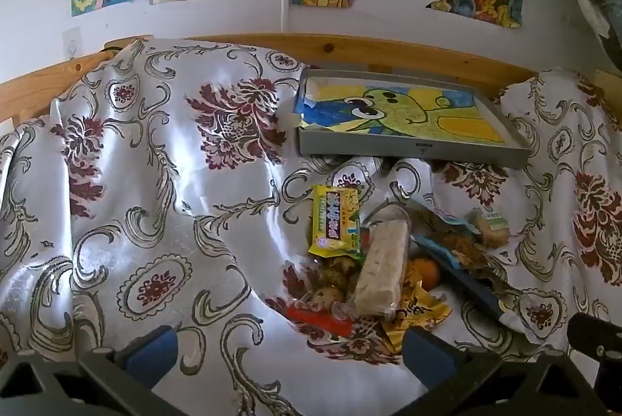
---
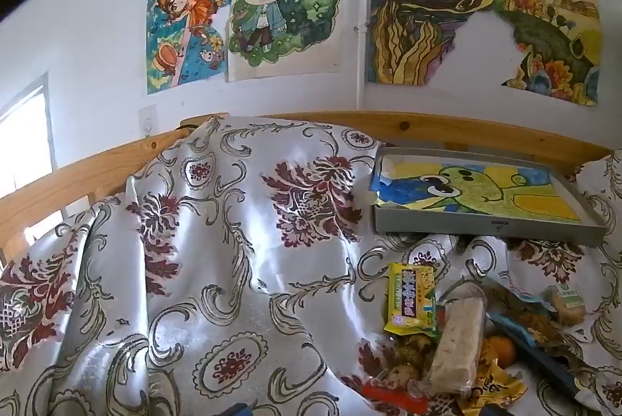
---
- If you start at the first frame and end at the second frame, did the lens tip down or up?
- up
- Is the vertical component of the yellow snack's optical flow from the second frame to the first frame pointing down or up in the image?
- up
